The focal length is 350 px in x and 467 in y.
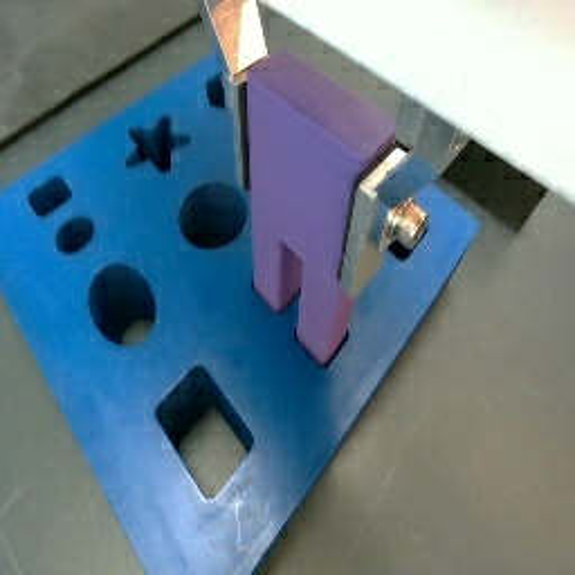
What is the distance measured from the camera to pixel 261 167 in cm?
15.1

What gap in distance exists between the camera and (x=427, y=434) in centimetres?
21.6

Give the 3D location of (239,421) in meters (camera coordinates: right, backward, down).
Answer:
(-0.021, -0.177, 0.050)

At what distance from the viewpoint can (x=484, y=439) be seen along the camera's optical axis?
0.709 ft

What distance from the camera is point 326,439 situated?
0.540 ft

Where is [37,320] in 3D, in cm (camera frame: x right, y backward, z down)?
(-12.9, -18.5, 1.2)

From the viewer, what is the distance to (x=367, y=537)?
19.2 centimetres

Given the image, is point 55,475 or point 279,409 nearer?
point 279,409

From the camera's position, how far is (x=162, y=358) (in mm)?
178

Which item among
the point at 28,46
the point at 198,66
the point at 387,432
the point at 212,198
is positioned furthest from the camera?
the point at 28,46

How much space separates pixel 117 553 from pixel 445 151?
208mm

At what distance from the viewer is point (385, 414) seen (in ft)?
0.72

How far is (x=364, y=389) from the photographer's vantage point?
0.17 metres

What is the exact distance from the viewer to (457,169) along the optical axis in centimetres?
29.7

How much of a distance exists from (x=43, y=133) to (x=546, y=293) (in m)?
0.43

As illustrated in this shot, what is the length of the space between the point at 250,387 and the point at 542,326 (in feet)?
0.71

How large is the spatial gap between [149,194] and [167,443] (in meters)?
0.12

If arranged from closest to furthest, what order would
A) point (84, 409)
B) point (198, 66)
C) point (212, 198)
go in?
point (84, 409)
point (212, 198)
point (198, 66)

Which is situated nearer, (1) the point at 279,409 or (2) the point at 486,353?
(1) the point at 279,409

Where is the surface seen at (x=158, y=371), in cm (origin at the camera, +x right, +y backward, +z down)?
(-6.1, -17.5, 3.1)

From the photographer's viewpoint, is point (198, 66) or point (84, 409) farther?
point (198, 66)

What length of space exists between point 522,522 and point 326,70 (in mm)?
335

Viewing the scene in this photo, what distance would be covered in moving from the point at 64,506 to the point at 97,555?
3.0cm
